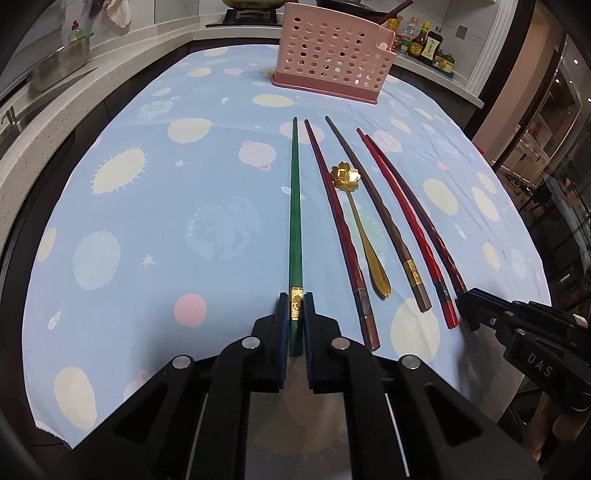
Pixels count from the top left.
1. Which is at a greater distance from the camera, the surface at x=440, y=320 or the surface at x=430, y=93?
When the surface at x=440, y=320 and the surface at x=430, y=93 are compared by camera distance, the farther is the surface at x=430, y=93.
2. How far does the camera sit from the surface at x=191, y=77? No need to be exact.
The z-distance from the camera to the surface at x=191, y=77 is 28 centimeters.
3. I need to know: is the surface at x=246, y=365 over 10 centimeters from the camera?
no
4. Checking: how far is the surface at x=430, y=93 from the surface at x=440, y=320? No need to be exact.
The direct distance between the surface at x=430, y=93 and the surface at x=440, y=320 works out to 103 centimeters.
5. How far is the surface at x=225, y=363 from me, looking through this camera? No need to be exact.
From the look of it, the surface at x=225, y=363 is 6 centimeters from the camera.
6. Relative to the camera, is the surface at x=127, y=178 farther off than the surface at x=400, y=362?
yes
